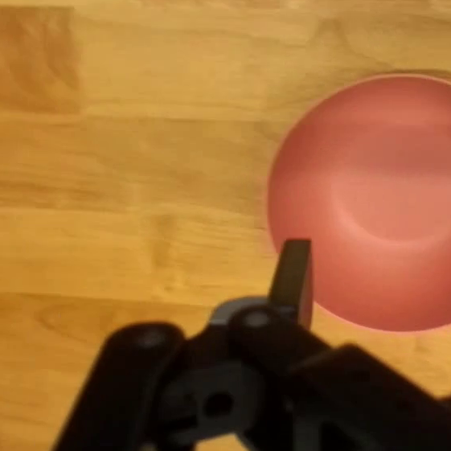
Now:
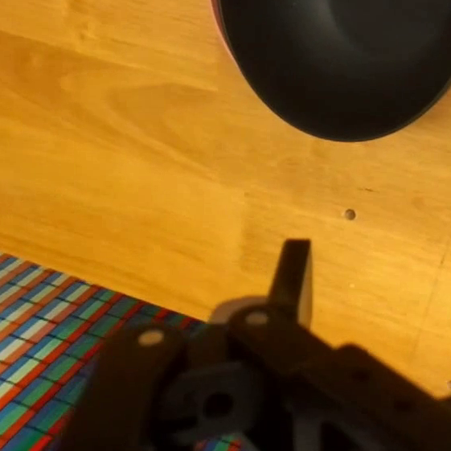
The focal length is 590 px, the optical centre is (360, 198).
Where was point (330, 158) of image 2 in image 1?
[434, 351]
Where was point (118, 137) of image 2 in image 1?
hidden
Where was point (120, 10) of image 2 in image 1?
[206, 258]
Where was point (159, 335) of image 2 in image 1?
on the gripper
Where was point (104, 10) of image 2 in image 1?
[189, 262]
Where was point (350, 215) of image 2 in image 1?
out of view
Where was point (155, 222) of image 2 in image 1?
hidden
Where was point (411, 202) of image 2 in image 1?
out of view
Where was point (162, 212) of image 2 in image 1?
hidden
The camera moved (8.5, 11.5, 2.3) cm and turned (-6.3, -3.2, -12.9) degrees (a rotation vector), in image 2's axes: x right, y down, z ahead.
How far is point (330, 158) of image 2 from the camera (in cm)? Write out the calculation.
Same point in image 1: (434, 351)
Lens distortion: small
Without the rotation = (434, 351) rotated by (6.3, 3.2, 12.9) degrees = (437, 301)
Disparity in y = 301 - 158 = 143 px
Pixels from centre = 301 - 198 = 103 px
Depth = (focal length * move down - pixels from centre * move ahead) / disparity = (590 * 11.5 - 103 * 2.3) / 143 = (6785 - 236.9) / 143 = 6548.1 / 143 = 45.8 cm
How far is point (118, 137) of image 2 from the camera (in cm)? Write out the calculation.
Same point in image 1: hidden, so can't triangulate
Depth: about 49.8 cm
